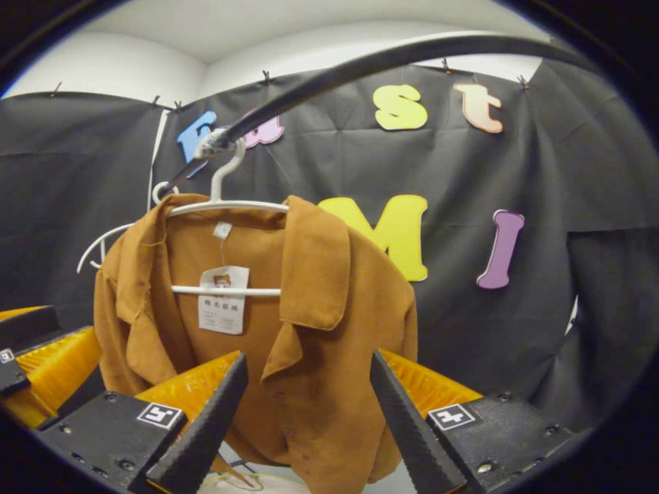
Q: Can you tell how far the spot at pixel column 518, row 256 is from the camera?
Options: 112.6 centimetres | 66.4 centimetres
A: 66.4 centimetres
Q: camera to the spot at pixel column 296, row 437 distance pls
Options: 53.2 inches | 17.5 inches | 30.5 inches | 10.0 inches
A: 10.0 inches
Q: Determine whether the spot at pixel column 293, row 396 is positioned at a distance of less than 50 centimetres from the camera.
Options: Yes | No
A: Yes
